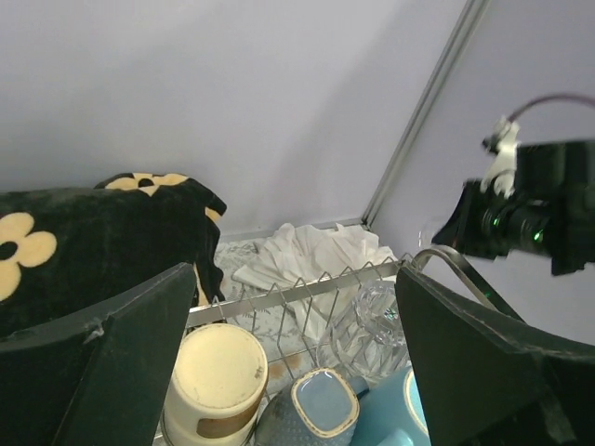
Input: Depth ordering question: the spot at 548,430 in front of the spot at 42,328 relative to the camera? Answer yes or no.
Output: yes
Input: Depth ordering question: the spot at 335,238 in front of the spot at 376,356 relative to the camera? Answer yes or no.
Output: no
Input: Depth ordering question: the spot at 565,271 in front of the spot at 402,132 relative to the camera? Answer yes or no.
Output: yes
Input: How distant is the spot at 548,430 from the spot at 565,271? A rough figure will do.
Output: around 36 centimetres
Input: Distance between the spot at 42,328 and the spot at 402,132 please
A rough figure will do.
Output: around 97 centimetres
